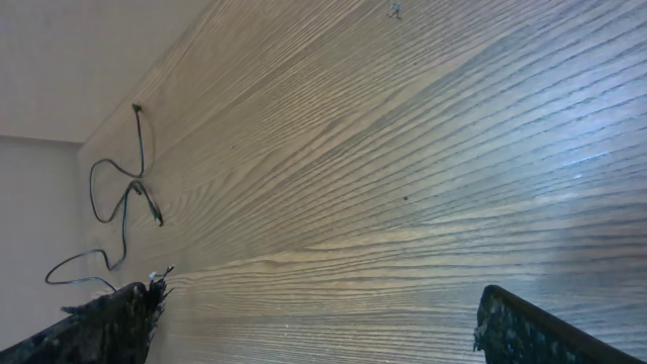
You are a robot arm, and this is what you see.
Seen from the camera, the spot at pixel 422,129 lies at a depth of 11.0 inches.
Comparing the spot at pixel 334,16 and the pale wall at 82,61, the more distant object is the pale wall at 82,61.
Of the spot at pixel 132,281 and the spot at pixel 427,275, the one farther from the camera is the spot at pixel 132,281.
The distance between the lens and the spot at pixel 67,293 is 31.1 inches.
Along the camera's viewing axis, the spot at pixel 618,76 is 7.9 inches out.
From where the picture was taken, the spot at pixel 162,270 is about 22.6 inches away.
